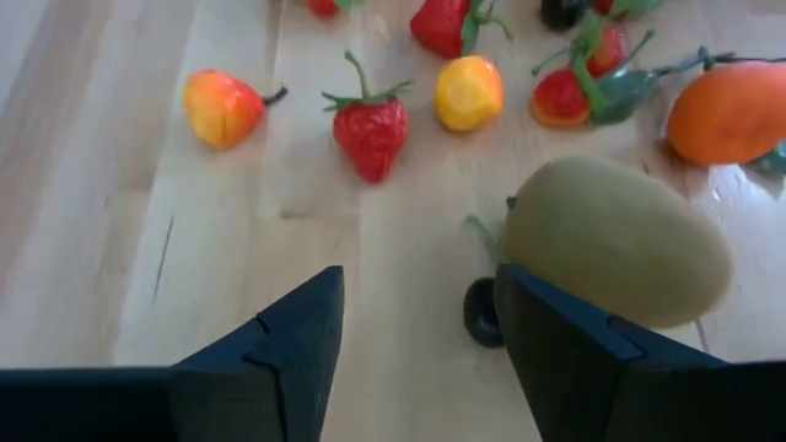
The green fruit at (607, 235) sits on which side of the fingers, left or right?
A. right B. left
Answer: A
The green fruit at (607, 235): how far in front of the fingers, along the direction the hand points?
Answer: 1.8 cm
